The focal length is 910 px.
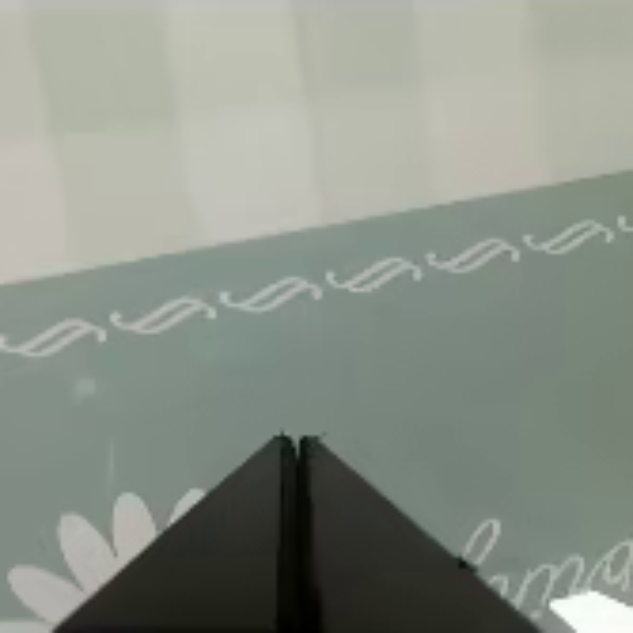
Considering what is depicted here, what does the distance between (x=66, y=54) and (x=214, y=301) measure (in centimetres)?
8.5

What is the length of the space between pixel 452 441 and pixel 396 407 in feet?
0.080

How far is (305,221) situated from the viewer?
11.42 inches

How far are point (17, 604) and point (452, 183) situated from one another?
19.4 centimetres

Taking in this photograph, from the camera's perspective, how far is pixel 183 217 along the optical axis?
28.1cm

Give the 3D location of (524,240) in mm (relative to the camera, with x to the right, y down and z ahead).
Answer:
(70, -26, 308)

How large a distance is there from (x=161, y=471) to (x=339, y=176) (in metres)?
0.110

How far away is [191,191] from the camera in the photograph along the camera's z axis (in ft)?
0.921

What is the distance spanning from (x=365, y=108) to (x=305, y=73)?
0.022m

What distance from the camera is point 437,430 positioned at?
310 millimetres

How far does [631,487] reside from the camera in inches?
12.98

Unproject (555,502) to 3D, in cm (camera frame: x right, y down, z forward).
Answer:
(8.5, 6.6, 32.4)

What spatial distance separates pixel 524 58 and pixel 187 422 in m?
0.161

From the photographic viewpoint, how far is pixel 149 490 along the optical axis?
290 mm

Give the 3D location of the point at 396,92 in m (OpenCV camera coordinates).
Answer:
(0.025, -0.071, 0.290)

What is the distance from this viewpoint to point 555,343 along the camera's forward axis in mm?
315

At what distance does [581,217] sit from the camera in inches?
12.24

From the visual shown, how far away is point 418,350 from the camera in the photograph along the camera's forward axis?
0.305m
